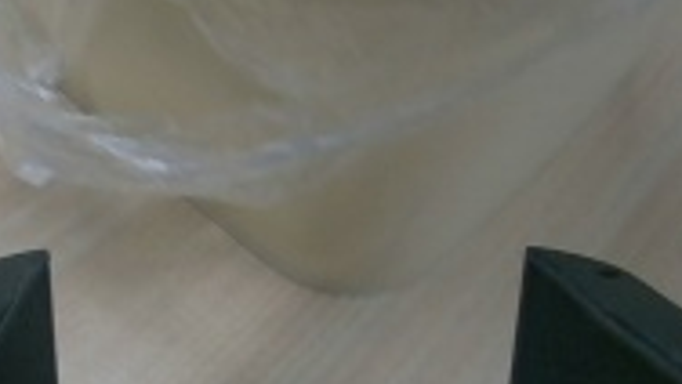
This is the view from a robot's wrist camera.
Compute the depth of the spot at (67, 331) in camera coordinates. Roughly is fine. Say it as you would aloud. -> One hundred forty-six millimetres.
How far away from the viewer does the spot at (183, 302) sit? Roughly is fine. Say it as you would aloud. -> One hundred fifty-seven millimetres.
Is the spot at (625, 374) further back in the scene than the spot at (125, 248)? -> Nope.
Give the depth of the spot at (139, 353) relative to the camera. Roughly is fine. Say it as you would aloud. -> One hundred forty-seven millimetres.
Quick one: the spot at (88, 157) or the spot at (96, 306), which is farther out from the camera? -> The spot at (96, 306).
I want to know how far the spot at (67, 331) is from the spot at (183, 302). Roughly is fine. Say it as you would aloud. -> Twenty-four millimetres.
How much distance lies between the spot at (625, 374) and the spot at (96, 306), point to point? Roughly is fine. Say it as you would aloud. -> One hundred three millimetres.
Let me check the distance from the spot at (125, 248) to the spot at (139, 353). Roughly is fine. Say it as you would aloud. -> Twenty-five millimetres.
